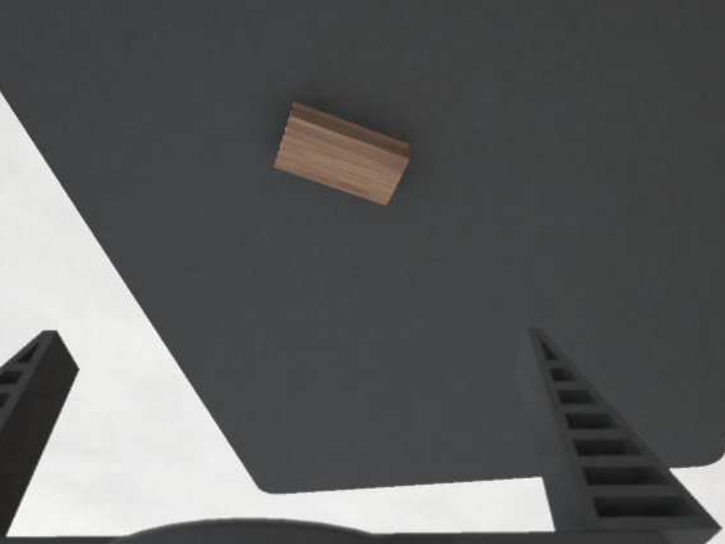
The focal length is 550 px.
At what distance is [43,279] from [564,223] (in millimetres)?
272

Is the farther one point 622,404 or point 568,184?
point 622,404

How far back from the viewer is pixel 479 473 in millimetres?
419

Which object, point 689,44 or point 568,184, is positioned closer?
point 689,44

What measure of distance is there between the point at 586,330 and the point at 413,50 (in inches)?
7.43

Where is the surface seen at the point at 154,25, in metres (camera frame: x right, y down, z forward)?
(-0.078, -0.093, 0.205)

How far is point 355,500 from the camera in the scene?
45.6cm

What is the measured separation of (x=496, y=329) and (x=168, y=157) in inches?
7.66

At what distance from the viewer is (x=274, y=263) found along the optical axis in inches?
11.13

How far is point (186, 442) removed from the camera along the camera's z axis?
403mm

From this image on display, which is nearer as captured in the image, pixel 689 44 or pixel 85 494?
pixel 689 44

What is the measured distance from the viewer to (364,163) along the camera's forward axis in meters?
0.227

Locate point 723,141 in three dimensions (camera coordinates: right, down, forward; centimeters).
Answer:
(15.2, -5.5, 22.8)

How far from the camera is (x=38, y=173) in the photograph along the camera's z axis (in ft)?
0.826

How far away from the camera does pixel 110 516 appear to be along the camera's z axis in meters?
0.489

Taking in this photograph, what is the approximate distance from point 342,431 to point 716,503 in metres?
0.314

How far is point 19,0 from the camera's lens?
0.201 meters

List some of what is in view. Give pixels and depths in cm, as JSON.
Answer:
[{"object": "block", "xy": [342, 155], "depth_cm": 22.4}]
